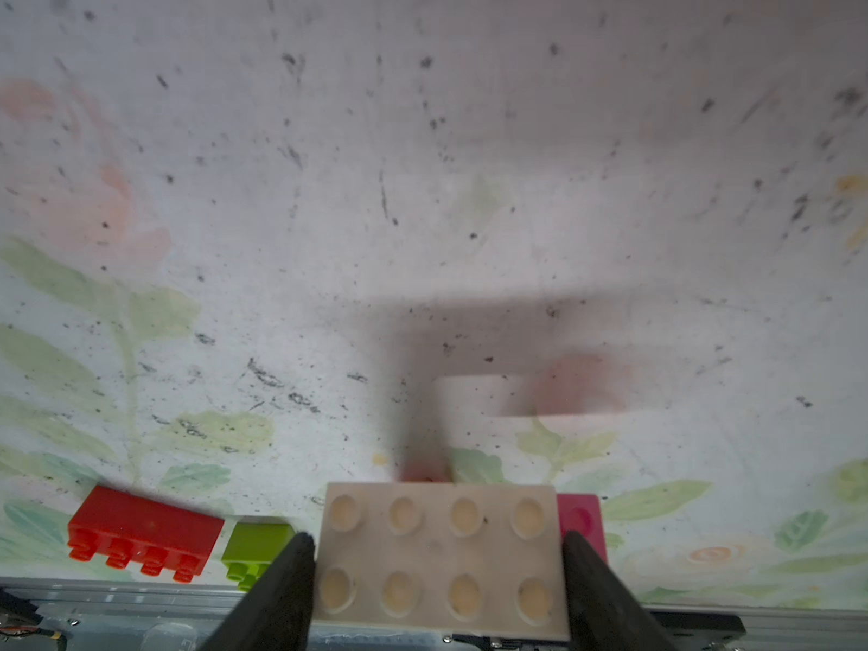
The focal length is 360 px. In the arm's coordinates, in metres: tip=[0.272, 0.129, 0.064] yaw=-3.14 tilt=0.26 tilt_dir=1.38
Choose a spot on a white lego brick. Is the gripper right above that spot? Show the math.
White lego brick: pixel (443, 557)
Where the gripper would land: (448, 390)
Error right in the picture ≈ 0.001 m
Error up in the picture ≈ 0.014 m, after correcting for the viewing angle (in raw pixels, the point is below the landing spot)
Picture right, in the arm's axes = (cos(yaw), sin(yaw)) = (cos(-3.14), sin(-3.14)) = (-1.000, -0.002)
Picture up, in the arm's axes = (-sin(yaw), cos(yaw)) = (0.002, -1.000)
Move = error right * picture right + error up * picture up = 0.001 * (-1.000, -0.002) + 0.014 * (0.002, -1.000) = (-0.001, -0.014) m
Goal = tip + move = (0.272, 0.129) + (-0.001, -0.014) = (0.271, 0.115) m
Length of the move = sqrt((-0.001)^2 + (-0.014)^2) = 0.014 m
Lined up (within 0.02 m)? 0.014 < 0.02, so yes
